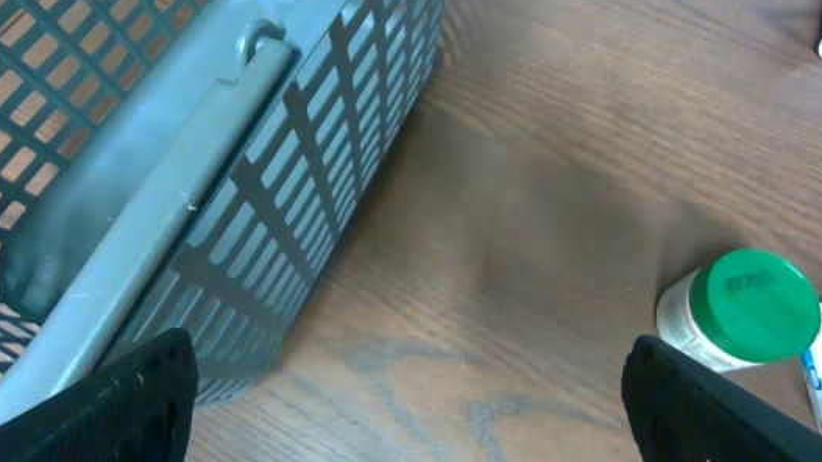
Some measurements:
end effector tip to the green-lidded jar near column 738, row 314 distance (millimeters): 284
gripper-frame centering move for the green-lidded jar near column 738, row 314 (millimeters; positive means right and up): 194, -127
